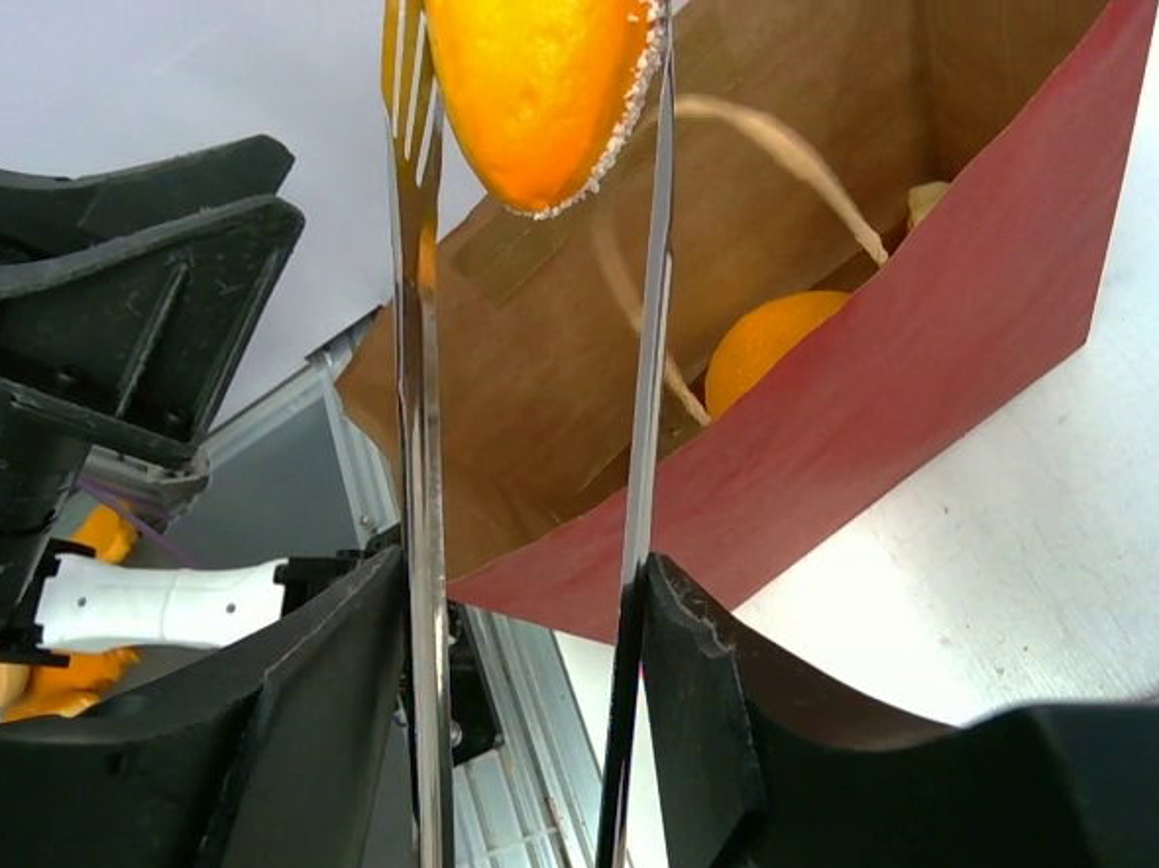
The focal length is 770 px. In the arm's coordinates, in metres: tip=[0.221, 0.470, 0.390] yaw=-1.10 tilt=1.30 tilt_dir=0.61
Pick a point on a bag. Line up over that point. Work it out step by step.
Bag: pixel (1002, 99)
Spot straight below the gripper: (819, 720)
Error right in the picture ≈ 0.134 m
Error up in the picture ≈ 0.246 m
Picture right, in the arm's axes = (cos(yaw), sin(yaw)) = (cos(-1.10), sin(-1.10)) = (0.454, -0.891)
Picture up, in the arm's axes = (-sin(yaw), cos(yaw)) = (0.891, 0.454)
Move = error right × picture right + error up × picture up = 0.134 × (0.454, -0.891) + 0.246 × (0.891, 0.454) = (0.280, -0.008) m
Goal = tip + move = (0.221, 0.470) + (0.280, -0.008) = (0.501, 0.462) m
Distance to move = √(0.280² + (-0.008)²) = 0.280 m
Lined up to begin with (within 0.02 m)? 0.280 ≥ 0.02, so no
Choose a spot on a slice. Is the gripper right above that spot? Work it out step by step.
Slice: pixel (541, 77)
Spot straight below the gripper: (819, 720)
Error right in the picture ≈ 0.015 m (as if seen from straight overhead; perspective puts the point's pixel left of the landing spot)
Error up in the picture ≈ 0.097 m
Picture right, in the arm's axes = (cos(yaw), sin(yaw)) = (cos(-1.10), sin(-1.10)) = (0.454, -0.891)
Picture up, in the arm's axes = (-sin(yaw), cos(yaw)) = (0.891, 0.454)
Move = error right × picture right + error up × picture up = 0.015 × (0.454, -0.891) + 0.097 × (0.891, 0.454) = (0.093, 0.031) m
Goal = tip + move = (0.221, 0.470) + (0.093, 0.031) = (0.314, 0.501) m
Distance to move = √(0.093² + 0.031²) = 0.098 m
Lined up (within 0.02 m)? 0.098 ≥ 0.02, so no
